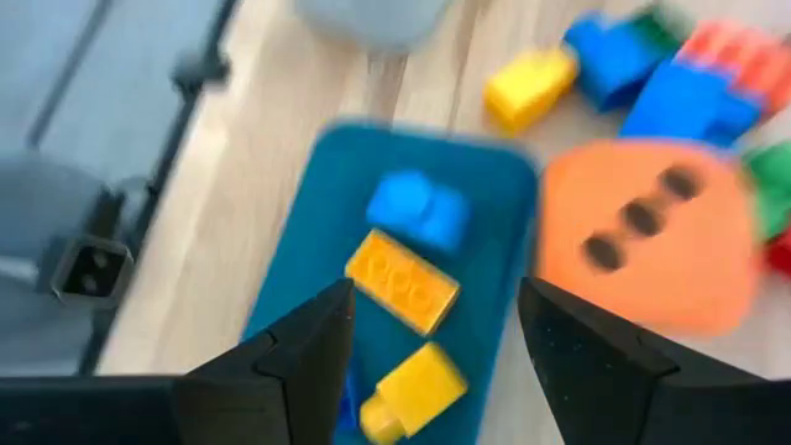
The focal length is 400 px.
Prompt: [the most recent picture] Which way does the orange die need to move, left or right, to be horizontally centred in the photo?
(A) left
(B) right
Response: (A)

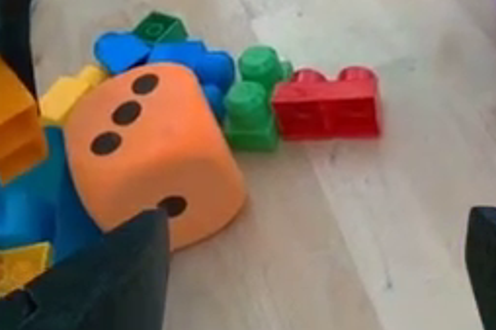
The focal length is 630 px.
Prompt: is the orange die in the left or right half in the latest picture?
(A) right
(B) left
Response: (B)

